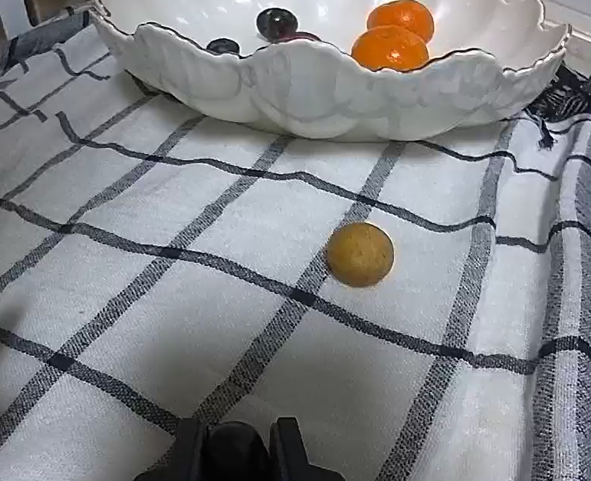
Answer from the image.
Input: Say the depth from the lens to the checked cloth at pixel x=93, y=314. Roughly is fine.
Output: 155 millimetres
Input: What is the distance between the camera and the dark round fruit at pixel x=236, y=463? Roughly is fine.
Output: 102 millimetres
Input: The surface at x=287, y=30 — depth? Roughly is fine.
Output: 317 millimetres
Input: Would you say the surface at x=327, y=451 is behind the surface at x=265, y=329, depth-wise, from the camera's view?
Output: nope
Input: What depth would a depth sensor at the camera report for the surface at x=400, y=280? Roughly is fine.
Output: 169 millimetres
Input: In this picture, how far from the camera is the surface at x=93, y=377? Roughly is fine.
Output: 137 millimetres
